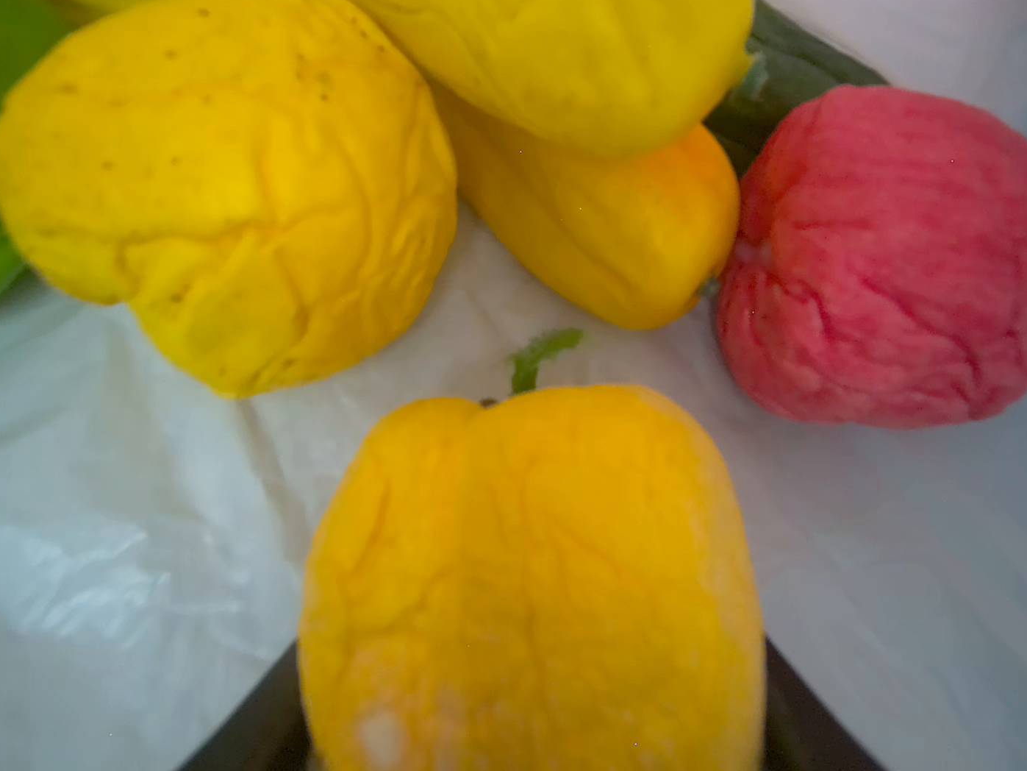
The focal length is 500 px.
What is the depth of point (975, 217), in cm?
9.3
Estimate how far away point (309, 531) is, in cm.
10.4
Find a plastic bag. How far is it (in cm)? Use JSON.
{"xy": [65, 516], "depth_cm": 9.8}
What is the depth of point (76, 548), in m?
0.10
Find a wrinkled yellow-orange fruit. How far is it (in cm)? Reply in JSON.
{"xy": [223, 167], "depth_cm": 6.8}
